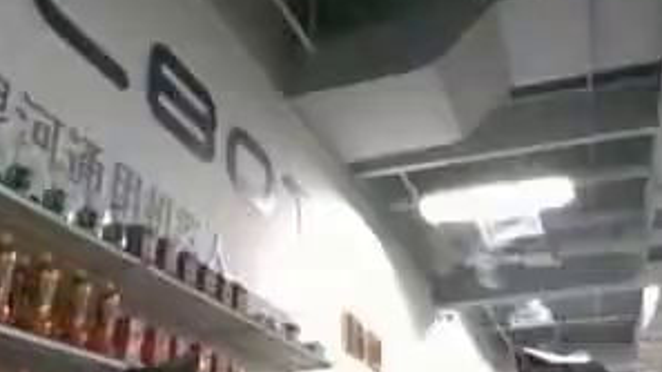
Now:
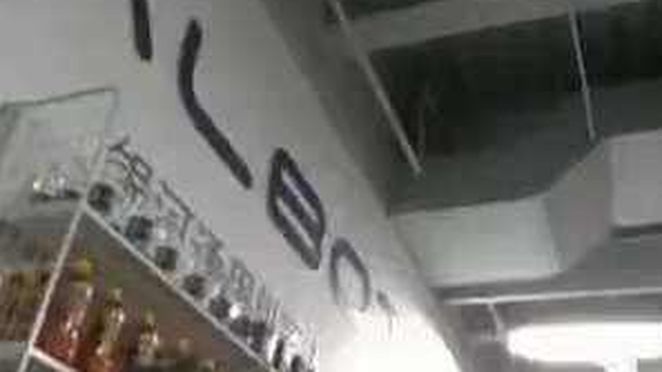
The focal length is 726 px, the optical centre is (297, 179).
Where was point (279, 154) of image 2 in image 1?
[157, 49]
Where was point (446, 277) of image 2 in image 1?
[355, 152]
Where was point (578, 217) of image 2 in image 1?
[475, 82]
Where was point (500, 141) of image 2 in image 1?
[392, 15]
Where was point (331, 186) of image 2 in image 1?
[219, 74]
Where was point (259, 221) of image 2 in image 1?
[141, 120]
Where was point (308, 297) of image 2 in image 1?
[205, 190]
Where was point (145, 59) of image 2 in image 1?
out of view
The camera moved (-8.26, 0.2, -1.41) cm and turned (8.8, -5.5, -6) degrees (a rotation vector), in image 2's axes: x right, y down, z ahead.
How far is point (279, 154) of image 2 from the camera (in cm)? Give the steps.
Match in image 1: (157, 49)
Lens distortion: small
With the camera's turn undone = (157, 49) rotated by (-8.8, 5.5, 6) degrees = (238, 153)
Shift in x = 238 - 279 = -41 px
Pixels from centre = 238 - 297 = -59 px
Depth = (focal length * move right - pixels from centre * move ahead) / shift = (726 * (-8.26) - (-59) * (-1.41)) / (-41) = (-5996.76 - 83.19) / (-41) = -6079.95 / (-41) = 148.3 cm
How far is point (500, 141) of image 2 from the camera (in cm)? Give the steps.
Match in image 1: (392, 15)
Lens distortion: small
With the camera's turn undone = (392, 15) rotated by (-8.8, 5.5, 6) degrees = (472, 141)
Shift in x = 472 - 500 = -28 px
Pixels from centre = 472 - 297 = 175 px
Depth = (focal length * move right - pixels from centre * move ahead) / shift = (726 * (-8.26) - 175 * (-1.41)) / (-28) = (-5996.76 - (-246.75)) / (-28) = -5750.01 / (-28) = 205.4 cm
